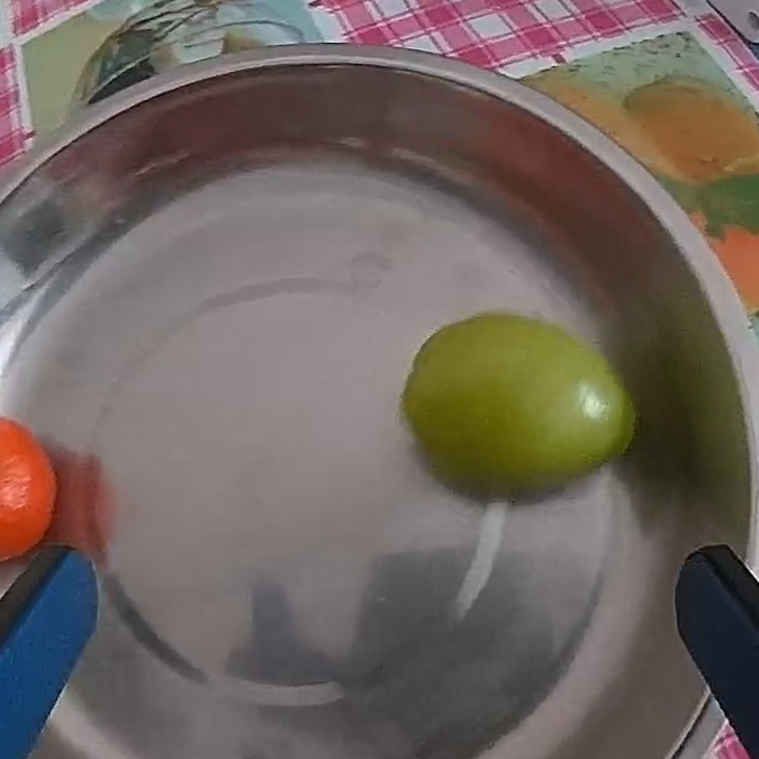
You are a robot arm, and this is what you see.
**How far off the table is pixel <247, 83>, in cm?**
roughly 2.8 centimetres

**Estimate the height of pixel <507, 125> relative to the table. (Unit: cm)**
roughly 2.6 centimetres

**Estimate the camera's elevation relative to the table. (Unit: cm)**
roughly 17.0 centimetres

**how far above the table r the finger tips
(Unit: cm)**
roughly 3.7 centimetres

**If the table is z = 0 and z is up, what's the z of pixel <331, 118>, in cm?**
roughly 1.7 centimetres

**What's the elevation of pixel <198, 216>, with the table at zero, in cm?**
roughly 0.0 centimetres

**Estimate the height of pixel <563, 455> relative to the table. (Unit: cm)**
roughly 2.5 centimetres

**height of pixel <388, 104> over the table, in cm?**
roughly 2.2 centimetres

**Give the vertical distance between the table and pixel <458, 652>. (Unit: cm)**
roughly 0.0 centimetres

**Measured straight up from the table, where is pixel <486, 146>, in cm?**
roughly 1.9 centimetres

